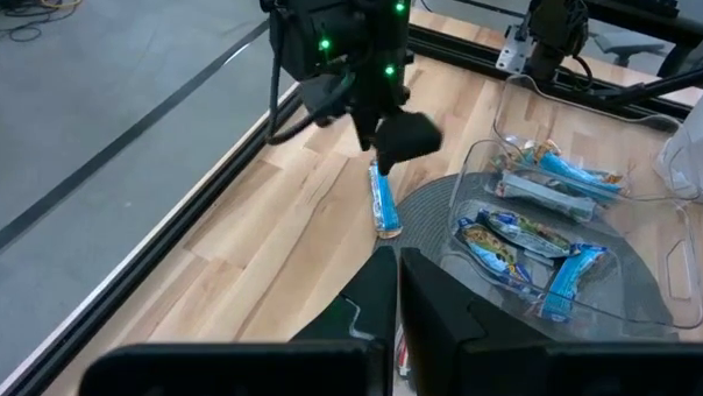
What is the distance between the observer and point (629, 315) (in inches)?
17.42

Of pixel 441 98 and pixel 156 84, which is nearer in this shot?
pixel 441 98

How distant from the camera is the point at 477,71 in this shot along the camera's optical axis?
734mm

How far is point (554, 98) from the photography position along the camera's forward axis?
698 mm

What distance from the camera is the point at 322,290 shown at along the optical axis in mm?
454

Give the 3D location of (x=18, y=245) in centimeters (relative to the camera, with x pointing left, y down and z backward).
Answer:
(122.5, 17.4, -141.1)

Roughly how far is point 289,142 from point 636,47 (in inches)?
56.54

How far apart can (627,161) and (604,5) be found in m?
0.437

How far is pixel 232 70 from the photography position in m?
2.067

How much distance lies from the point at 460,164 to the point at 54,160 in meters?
1.815

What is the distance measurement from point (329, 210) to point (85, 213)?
4.622 ft

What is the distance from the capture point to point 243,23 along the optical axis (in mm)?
2347

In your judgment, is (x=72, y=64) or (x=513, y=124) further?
(x=72, y=64)

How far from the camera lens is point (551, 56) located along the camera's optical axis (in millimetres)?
667

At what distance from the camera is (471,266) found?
1.555 ft

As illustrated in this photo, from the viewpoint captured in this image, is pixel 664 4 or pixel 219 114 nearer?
pixel 664 4

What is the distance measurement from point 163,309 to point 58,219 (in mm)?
1397

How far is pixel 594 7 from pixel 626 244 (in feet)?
2.043

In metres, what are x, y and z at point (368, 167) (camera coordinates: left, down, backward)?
(-0.026, -0.046, -0.563)

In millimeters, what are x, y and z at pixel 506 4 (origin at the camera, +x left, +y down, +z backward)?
(-1130, -1408, -2680)

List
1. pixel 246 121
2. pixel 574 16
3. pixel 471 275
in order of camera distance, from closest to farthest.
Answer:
1. pixel 471 275
2. pixel 574 16
3. pixel 246 121

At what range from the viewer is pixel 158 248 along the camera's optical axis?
466 mm

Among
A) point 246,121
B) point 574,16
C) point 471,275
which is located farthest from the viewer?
point 246,121
